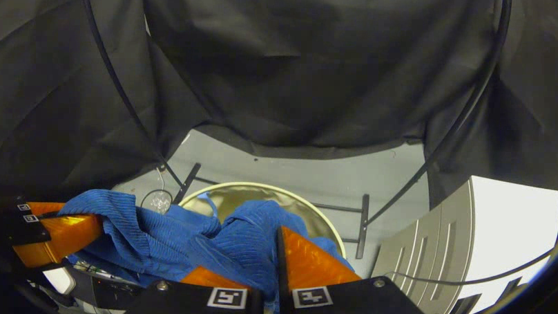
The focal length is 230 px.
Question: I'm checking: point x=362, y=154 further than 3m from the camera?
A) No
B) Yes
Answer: A

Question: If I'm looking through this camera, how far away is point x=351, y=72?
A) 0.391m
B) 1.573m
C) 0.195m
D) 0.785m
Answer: D

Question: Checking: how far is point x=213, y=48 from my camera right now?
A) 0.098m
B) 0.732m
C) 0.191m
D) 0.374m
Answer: B

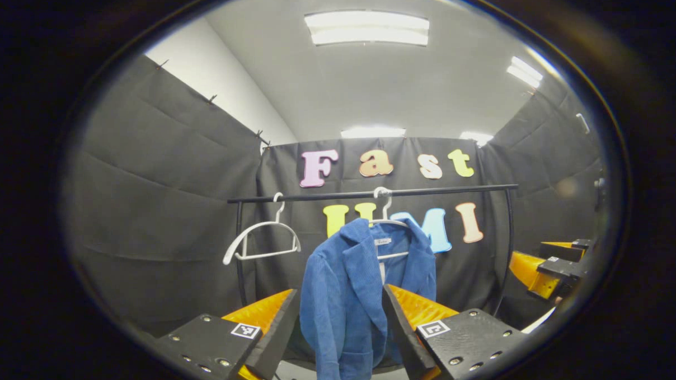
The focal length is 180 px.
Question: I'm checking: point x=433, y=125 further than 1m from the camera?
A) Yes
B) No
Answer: A

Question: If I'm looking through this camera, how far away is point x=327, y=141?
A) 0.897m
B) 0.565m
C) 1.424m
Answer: C

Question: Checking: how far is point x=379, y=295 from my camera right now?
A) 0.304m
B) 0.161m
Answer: A

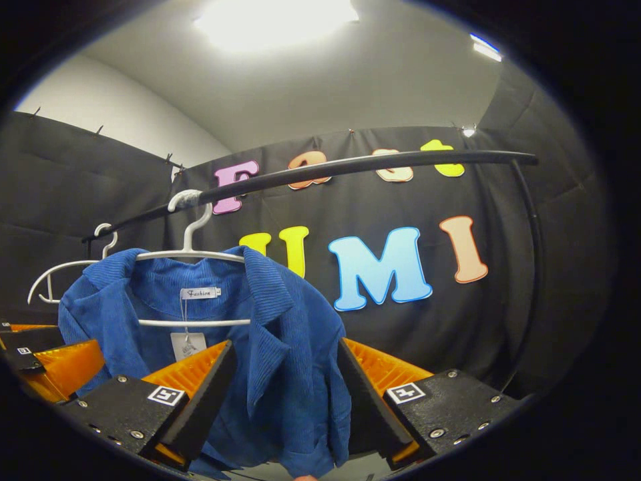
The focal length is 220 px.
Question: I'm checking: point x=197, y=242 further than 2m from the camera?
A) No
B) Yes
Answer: A

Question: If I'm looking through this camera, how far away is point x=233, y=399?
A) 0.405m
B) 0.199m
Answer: B

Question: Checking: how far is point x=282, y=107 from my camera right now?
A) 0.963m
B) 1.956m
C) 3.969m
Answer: B

